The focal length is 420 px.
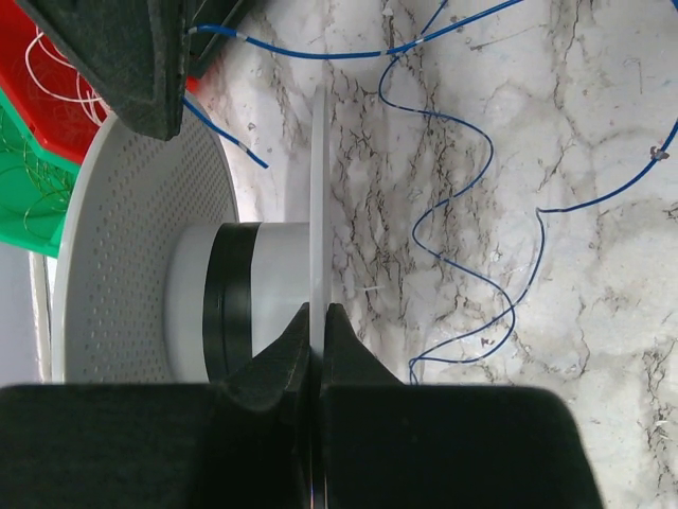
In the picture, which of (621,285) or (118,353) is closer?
(118,353)

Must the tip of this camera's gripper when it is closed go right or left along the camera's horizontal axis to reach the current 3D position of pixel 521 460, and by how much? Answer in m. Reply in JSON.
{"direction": "right", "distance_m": 0.020}

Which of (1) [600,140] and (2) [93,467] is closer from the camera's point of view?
(2) [93,467]

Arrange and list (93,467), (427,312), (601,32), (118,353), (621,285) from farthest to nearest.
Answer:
(427,312) → (621,285) → (601,32) → (118,353) → (93,467)

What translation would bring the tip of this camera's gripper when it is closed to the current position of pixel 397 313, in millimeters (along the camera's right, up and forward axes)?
(49, -22, 167)

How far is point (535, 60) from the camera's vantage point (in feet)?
0.809

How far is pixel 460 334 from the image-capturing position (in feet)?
0.980

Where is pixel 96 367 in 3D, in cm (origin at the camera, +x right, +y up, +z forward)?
(-6.9, -3.0, 11.5)

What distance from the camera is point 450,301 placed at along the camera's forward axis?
0.974 ft

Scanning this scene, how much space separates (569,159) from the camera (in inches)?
9.83

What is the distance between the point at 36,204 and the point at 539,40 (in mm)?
469

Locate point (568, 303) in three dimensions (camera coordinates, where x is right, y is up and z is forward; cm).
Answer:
(14.5, -2.8, 26.5)

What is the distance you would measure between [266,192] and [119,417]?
0.322 metres

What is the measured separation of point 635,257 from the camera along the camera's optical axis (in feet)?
0.804

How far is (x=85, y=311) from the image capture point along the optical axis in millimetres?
110

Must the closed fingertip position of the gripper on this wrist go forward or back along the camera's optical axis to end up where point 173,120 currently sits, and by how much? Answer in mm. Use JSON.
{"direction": "back", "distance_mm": 31}

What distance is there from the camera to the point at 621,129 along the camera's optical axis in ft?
0.775

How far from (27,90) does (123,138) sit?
303 millimetres

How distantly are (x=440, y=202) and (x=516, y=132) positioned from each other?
0.211 feet

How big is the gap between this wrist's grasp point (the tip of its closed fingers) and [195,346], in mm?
52

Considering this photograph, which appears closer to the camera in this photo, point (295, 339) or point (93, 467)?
point (93, 467)

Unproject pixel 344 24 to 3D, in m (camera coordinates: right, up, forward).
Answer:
(0.002, 0.165, 0.290)

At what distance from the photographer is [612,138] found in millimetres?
239

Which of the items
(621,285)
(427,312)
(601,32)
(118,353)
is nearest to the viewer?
(118,353)

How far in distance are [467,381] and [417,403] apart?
0.967ft

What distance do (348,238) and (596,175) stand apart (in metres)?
0.169

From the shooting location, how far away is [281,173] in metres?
0.334
